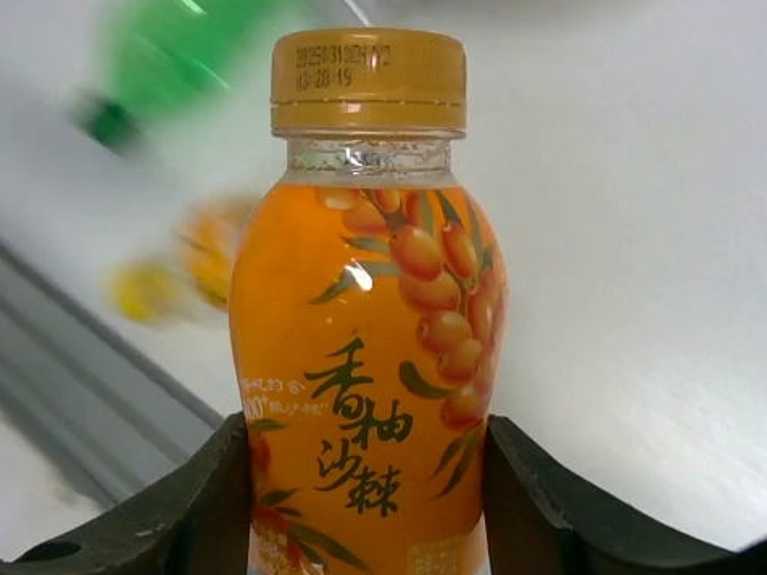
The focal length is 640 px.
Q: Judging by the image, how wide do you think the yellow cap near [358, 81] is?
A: It's about 0.017 m across.
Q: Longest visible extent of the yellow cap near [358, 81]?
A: About 0.034 m, I think.
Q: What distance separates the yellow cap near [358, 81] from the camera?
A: I'd say 0.104 m.
